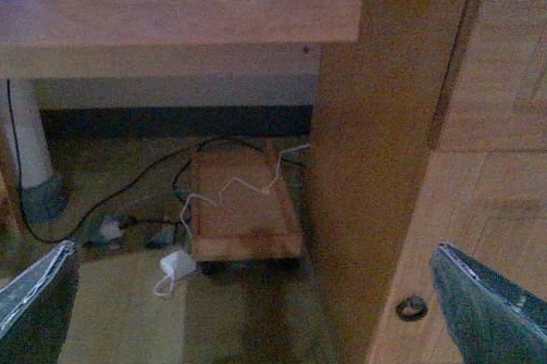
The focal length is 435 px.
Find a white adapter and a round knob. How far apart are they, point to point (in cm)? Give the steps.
White adapter: at (178, 264), depth ~ 96.8 cm
Round knob: at (410, 306), depth ~ 58.0 cm
Offset across the image ~ 34.7 cm
Depth offset = 96.8 - 58.0 = 38.8 cm
Distance = sqrt(offset across the image**2 + depth offset**2) = sqrt(34.7**2 + 38.8**2) = 52.1 cm
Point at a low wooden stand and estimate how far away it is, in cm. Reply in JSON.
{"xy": [243, 206], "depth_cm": 108.7}
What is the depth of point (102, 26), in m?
0.35
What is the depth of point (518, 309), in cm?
7.7
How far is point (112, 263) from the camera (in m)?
1.00
